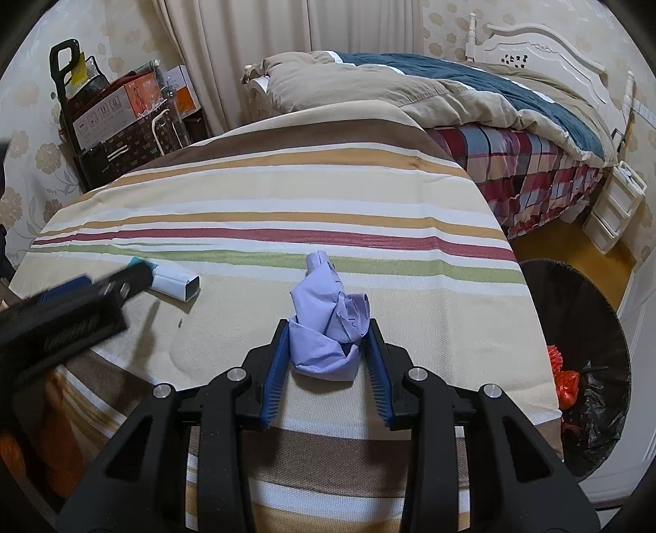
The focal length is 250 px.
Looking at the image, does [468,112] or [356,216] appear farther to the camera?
[468,112]

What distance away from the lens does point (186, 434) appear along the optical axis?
0.198ft

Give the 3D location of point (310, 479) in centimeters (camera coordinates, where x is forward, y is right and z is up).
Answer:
(8.0, -0.8, -9.2)

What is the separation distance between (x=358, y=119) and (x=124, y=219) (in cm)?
28.5

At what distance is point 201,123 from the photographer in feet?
4.543

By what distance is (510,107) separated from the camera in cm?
34.0

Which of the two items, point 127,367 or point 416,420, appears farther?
point 127,367

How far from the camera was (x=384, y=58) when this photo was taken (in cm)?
75.8

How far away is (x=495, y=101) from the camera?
0.321 meters

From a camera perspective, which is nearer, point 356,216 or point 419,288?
point 419,288

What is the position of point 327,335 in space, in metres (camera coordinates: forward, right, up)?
(0.111, 0.000, -0.032)

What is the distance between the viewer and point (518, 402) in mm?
87

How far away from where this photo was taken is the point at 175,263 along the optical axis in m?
0.166

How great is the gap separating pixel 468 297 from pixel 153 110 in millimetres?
1345

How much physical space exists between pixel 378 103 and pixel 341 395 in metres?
0.274

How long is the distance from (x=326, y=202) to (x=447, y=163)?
143mm

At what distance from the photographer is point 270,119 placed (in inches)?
9.94

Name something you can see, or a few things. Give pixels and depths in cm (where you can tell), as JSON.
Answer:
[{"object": "striped bench", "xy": [369, 197], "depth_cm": 19.4}, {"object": "black bin", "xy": [591, 369]}]
